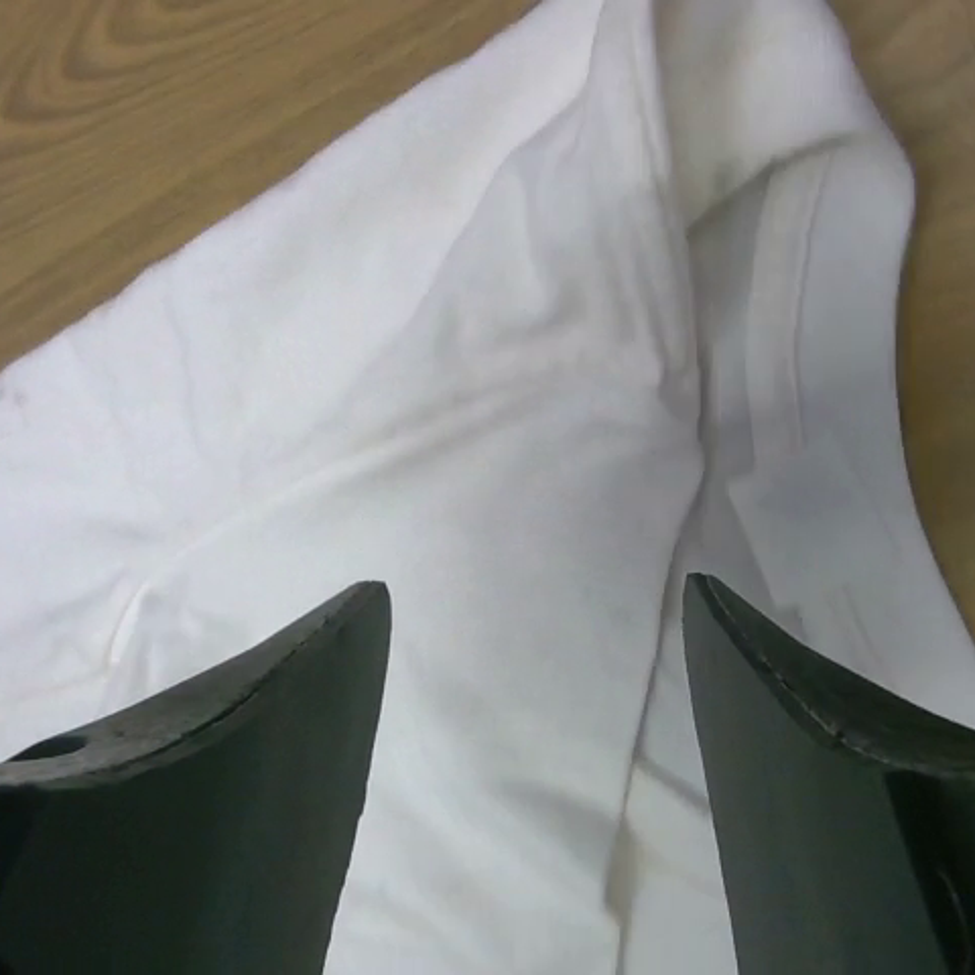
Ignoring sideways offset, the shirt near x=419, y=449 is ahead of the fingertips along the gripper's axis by 0.054 meters.
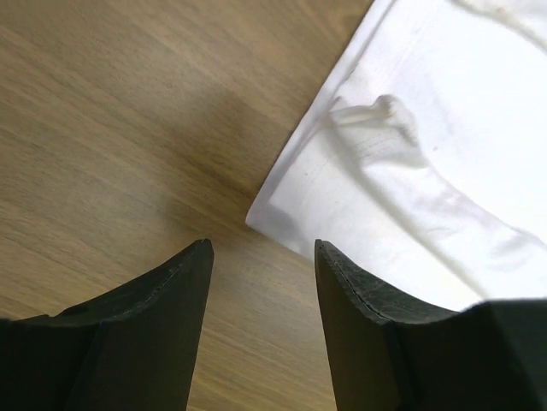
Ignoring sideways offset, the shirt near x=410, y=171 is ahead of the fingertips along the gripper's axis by 0.044 meters.
